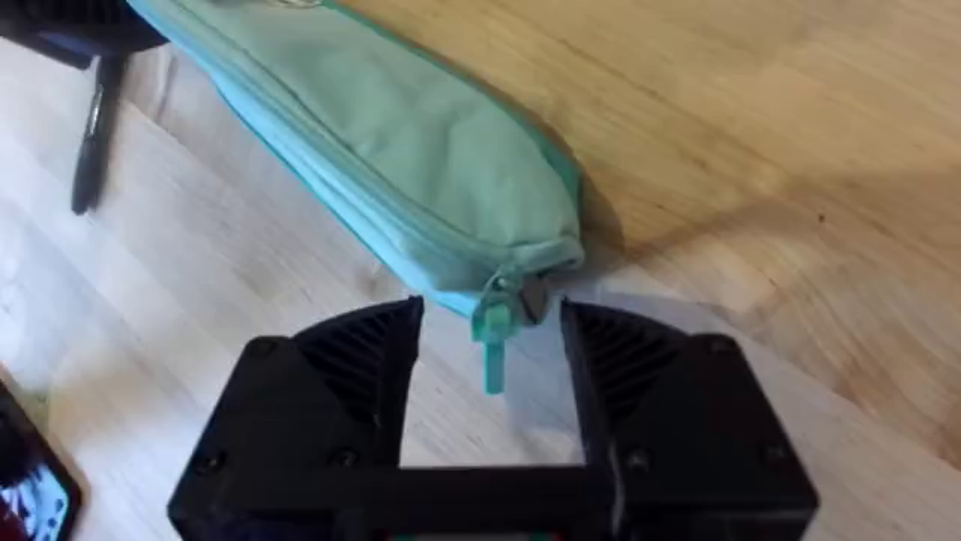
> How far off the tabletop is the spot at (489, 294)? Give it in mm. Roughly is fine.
65
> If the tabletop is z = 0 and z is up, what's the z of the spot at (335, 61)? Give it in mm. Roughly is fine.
71
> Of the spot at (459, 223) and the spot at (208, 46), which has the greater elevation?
spot at (208, 46)
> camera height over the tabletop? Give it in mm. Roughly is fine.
231
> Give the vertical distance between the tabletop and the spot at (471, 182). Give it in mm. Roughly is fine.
60
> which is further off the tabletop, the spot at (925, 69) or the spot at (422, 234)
spot at (422, 234)
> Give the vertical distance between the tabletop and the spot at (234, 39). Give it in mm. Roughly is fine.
94
